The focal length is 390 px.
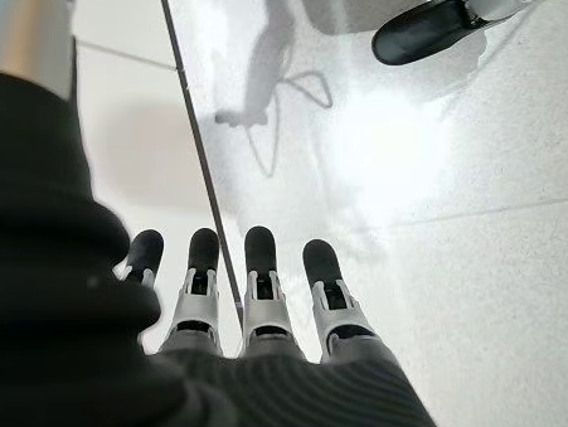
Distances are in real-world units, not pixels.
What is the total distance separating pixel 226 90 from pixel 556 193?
45.1 cm

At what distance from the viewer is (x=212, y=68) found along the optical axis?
1.831 feet

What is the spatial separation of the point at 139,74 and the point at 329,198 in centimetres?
31.7

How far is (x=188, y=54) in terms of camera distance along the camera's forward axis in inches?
21.91

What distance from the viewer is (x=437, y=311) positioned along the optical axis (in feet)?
2.00

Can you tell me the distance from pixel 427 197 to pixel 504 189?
0.301ft

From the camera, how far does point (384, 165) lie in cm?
57.5

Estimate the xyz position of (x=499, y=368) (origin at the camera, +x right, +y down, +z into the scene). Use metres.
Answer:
(0.274, 0.197, 0.618)

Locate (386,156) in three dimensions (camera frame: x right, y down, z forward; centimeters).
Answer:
(13.7, -8.0, 57.3)

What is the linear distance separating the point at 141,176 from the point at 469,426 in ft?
1.84

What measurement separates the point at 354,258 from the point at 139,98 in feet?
1.24

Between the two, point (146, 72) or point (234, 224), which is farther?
point (234, 224)

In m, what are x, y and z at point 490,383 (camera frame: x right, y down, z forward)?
(0.264, 0.218, 0.623)

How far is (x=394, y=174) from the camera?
22.72 inches

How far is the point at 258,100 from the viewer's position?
1.853ft

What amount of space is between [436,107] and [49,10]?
565 mm

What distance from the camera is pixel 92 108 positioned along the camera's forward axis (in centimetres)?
30.4

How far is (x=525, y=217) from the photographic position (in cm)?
58.7

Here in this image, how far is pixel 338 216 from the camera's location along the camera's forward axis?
0.59 metres
